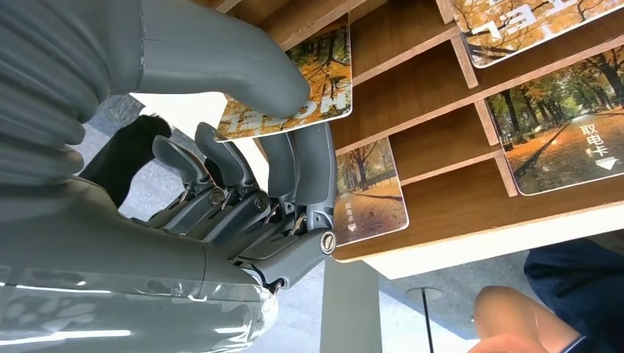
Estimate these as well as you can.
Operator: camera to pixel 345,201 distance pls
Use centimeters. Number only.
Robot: 16.1
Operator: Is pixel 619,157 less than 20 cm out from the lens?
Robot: Yes
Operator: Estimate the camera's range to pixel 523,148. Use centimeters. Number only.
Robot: 13.8
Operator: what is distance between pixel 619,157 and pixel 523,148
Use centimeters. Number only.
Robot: 3.0
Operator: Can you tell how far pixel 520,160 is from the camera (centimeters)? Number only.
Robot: 13.8
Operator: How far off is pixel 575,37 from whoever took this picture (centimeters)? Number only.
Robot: 12.5
